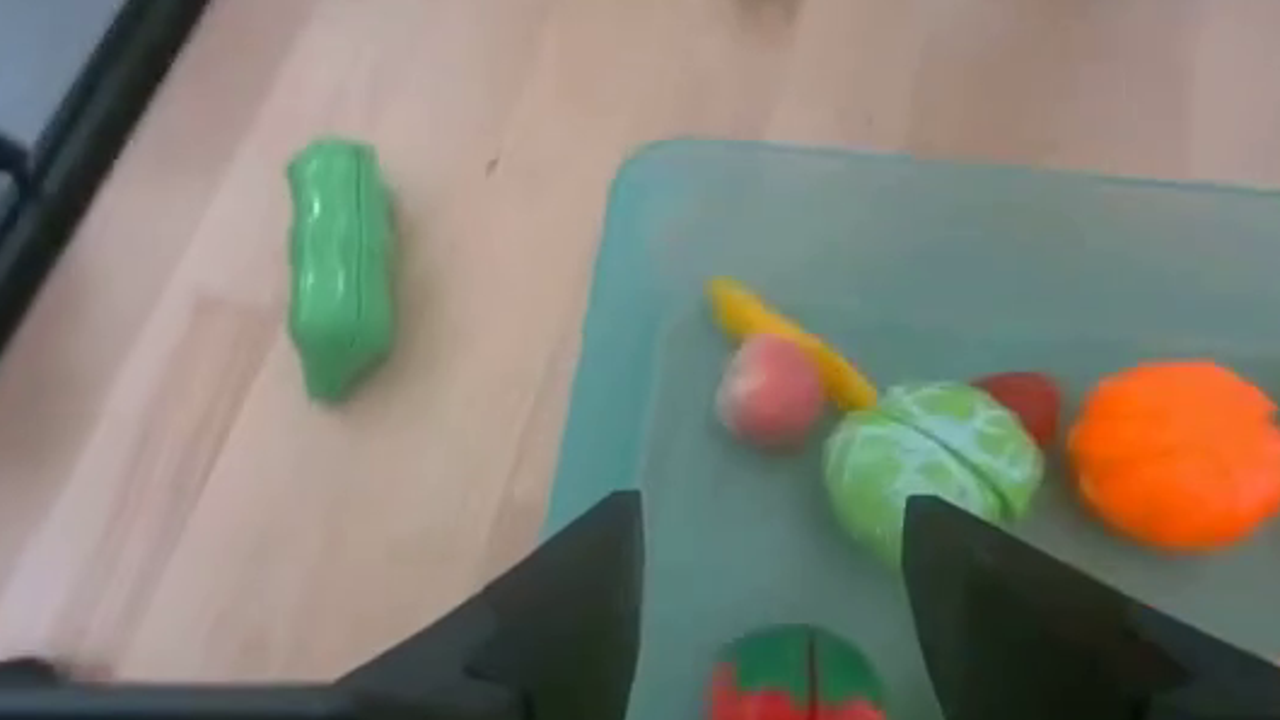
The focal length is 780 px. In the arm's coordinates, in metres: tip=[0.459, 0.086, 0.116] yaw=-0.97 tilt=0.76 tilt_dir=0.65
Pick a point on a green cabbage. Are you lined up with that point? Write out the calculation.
Green cabbage: pixel (935, 457)
Spot straight below the gripper: (751, 634)
Gap right in the image ≈ 0.046 m
Gap up in the image ≈ 0.041 m
Image right, in the arm's axes = (cos(yaw), sin(yaw)) = (cos(-0.97), sin(-0.97)) = (0.565, -0.825)
Image up, in the arm's axes = (-sin(yaw), cos(yaw)) = (0.825, 0.565)
Move = gap right * image right + gap up * image up = 0.046 * (0.565, -0.825) + 0.041 * (0.825, 0.565) = (0.060, -0.015) m
New position = tip + move = (0.459, 0.086) + (0.060, -0.015) = (0.519, 0.071) m
Length of the move = sqrt(0.060^2 + (-0.015)^2) = 0.062 m
Lined up (within 0.02 m)? 0.062 >= 0.02, so no
